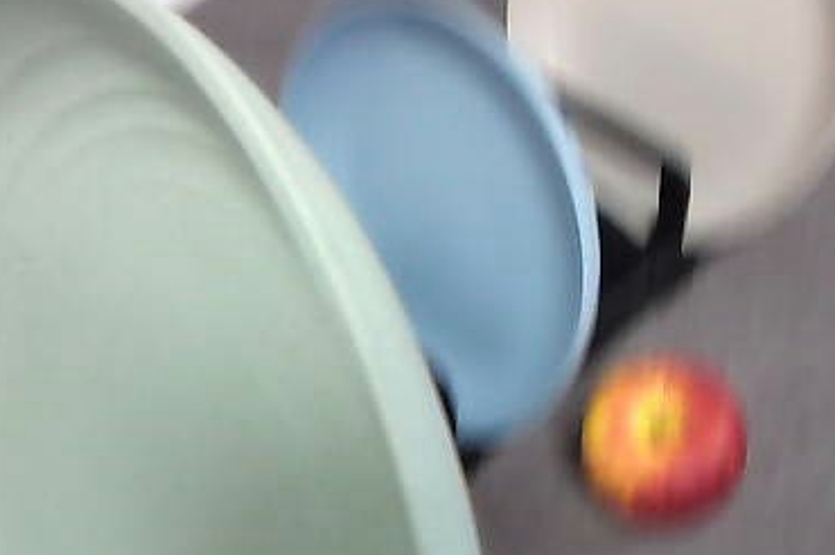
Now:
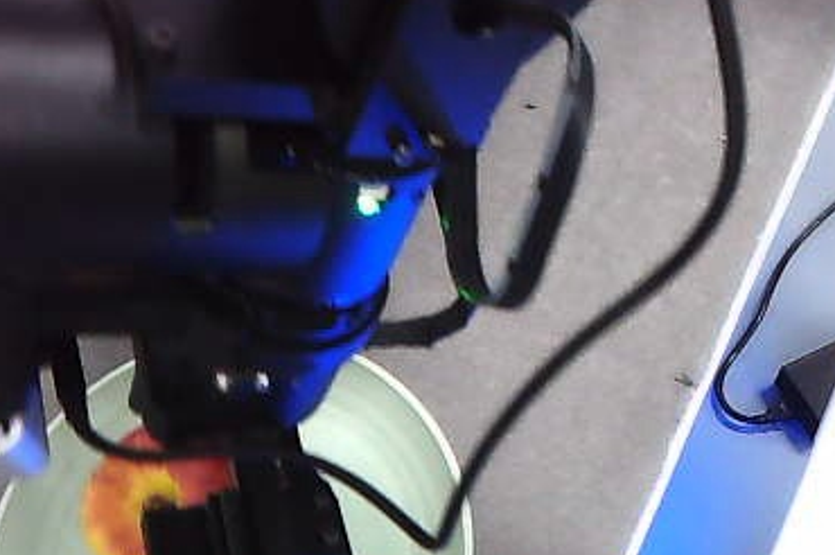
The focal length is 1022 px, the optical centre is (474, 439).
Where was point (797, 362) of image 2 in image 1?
out of view
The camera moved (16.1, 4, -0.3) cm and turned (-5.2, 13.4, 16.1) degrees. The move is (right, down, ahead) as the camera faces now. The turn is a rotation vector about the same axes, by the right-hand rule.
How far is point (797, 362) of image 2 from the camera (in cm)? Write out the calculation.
In image 1: out of view, so can't triangulate
Depth ≈ 123.6 cm
